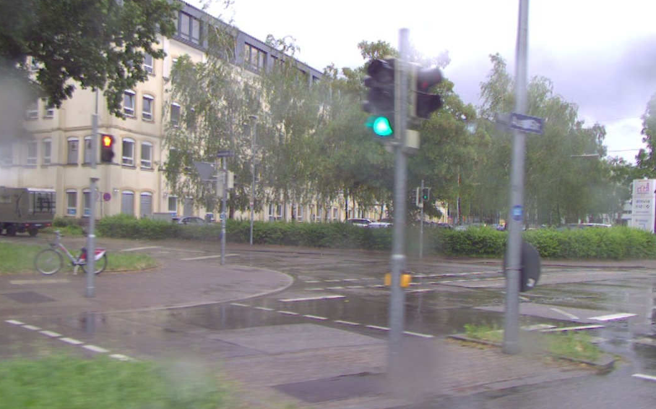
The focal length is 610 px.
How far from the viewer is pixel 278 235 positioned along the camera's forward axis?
3459cm

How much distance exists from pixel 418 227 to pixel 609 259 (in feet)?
27.7

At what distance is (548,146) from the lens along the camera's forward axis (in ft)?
136

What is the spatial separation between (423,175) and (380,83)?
24.2 m

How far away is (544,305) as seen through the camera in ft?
38.8

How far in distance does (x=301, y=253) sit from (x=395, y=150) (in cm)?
2762

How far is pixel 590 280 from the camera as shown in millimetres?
30081

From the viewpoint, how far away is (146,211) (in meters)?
40.0

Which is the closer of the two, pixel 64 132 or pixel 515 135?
pixel 515 135

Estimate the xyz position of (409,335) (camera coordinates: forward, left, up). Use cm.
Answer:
(814, -106, -168)

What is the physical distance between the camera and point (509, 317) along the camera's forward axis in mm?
7546

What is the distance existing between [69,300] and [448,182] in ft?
71.1

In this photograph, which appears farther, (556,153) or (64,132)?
(64,132)

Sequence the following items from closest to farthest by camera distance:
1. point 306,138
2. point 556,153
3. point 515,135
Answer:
point 515,135 → point 556,153 → point 306,138

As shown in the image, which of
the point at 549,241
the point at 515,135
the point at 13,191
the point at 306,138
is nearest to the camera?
the point at 515,135

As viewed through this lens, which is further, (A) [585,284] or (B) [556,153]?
(B) [556,153]

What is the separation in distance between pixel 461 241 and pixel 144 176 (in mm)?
28282

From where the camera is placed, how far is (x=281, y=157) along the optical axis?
36.5m

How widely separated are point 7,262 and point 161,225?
23418mm

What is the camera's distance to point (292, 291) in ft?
42.9

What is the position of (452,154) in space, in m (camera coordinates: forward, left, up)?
(29.79, -5.90, 2.31)

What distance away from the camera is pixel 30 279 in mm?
12740

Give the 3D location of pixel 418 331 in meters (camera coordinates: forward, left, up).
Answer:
(8.65, -1.26, -1.72)
